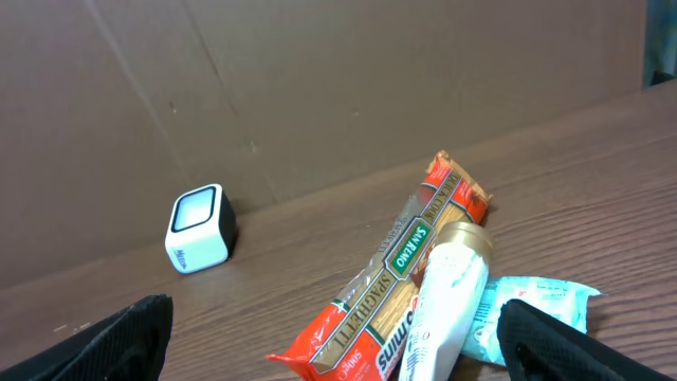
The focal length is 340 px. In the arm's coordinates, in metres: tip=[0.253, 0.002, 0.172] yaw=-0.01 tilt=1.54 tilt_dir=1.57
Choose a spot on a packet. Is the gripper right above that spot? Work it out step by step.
Packet: at (557, 296)
Spot straight below the gripper: below the image
Error right in the image ≈ 0.118 m
Error up in the image ≈ 0.118 m
Image right, in the arm's axes = (cos(yaw), sin(yaw)) = (cos(-0.01), sin(-0.01)) = (1.000, -0.010)
Image up, in the arm's axes = (-sin(yaw), cos(yaw)) = (0.010, 1.000)
Move = error right * image right + error up * image up = 0.118 * (1.000, -0.010) + 0.118 * (0.010, 1.000) = (0.119, 0.117) m
Goal = tip + move = (0.253, 0.002) + (0.119, 0.117) = (0.372, 0.119) m
Distance to move = sqrt(0.119^2 + 0.117^2) = 0.167 m
Lined up (within 0.02 m)? 0.167 >= 0.02, so no
